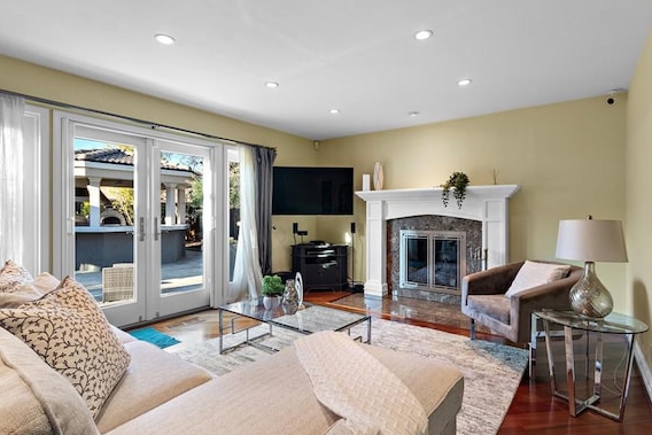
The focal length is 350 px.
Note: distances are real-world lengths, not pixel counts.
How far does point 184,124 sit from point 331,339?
336cm

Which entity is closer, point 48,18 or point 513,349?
point 48,18

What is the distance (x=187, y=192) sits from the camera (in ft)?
13.9

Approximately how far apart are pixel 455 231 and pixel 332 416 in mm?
3813

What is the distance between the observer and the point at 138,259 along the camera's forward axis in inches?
148

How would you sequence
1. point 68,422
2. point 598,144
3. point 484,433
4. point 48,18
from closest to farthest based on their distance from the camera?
1. point 68,422
2. point 484,433
3. point 48,18
4. point 598,144

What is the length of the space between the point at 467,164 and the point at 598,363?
2799 mm

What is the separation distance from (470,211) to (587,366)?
216cm

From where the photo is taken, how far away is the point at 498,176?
14.0 feet

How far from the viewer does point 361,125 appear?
4942 mm

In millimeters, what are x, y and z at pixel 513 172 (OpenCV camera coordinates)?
(2254, -536, 4161)

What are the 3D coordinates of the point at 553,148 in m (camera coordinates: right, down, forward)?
(2.57, -0.77, 3.89)

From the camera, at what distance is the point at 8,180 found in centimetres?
282

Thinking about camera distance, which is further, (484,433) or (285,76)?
(285,76)

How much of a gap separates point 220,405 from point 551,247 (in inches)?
157

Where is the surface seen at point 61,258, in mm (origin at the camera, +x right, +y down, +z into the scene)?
(-2357, 369, 3203)

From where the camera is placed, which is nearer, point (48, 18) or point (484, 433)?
point (484, 433)

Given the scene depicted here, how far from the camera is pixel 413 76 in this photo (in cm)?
317

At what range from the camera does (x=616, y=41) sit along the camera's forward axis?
2510mm

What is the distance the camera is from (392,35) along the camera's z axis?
2.45m

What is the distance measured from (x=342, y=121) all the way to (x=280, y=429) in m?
4.14

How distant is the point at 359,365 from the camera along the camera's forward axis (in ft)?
4.55

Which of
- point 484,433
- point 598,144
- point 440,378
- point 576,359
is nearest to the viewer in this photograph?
point 440,378
